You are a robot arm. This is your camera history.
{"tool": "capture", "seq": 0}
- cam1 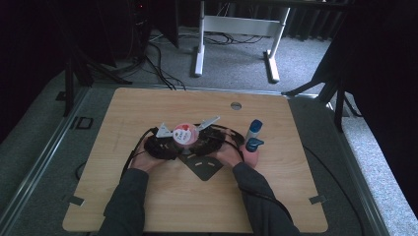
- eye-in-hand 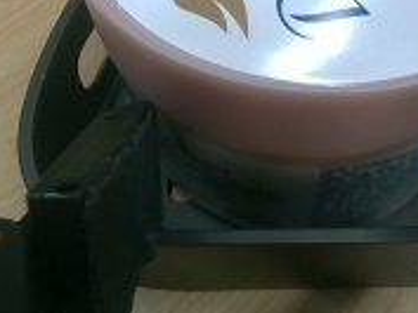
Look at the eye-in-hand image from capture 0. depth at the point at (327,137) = 8.4 centimetres.
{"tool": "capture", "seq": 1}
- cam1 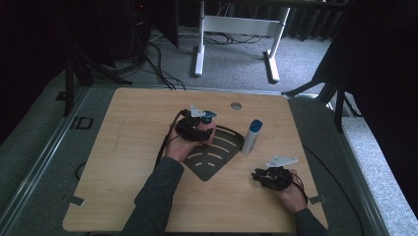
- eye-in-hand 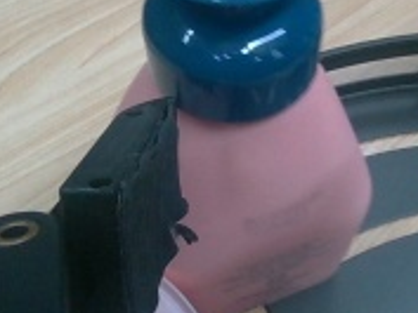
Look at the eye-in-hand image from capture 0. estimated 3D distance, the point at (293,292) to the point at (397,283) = 2.6 centimetres.
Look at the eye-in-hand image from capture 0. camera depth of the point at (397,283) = 12.6 centimetres.
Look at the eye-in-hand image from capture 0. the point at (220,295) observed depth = 13.5 centimetres.
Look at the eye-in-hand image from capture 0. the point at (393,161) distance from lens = 9.2 centimetres.
